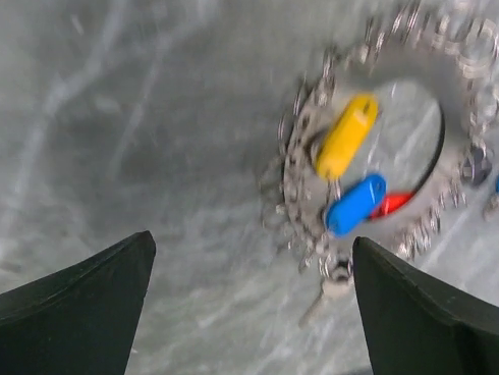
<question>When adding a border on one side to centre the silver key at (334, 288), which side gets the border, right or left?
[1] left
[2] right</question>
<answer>2</answer>
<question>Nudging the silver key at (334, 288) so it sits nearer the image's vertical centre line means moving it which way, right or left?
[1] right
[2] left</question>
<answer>2</answer>
